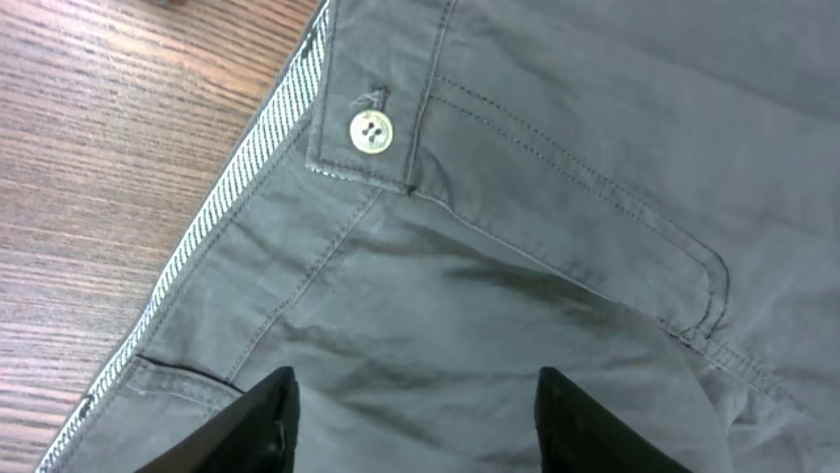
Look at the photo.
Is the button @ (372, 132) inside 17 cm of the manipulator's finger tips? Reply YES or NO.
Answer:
YES
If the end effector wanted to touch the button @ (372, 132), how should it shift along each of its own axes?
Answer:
1.7 cm to the left / 3.8 cm up / 8.7 cm forward
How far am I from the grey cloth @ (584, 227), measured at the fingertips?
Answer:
12.0 cm
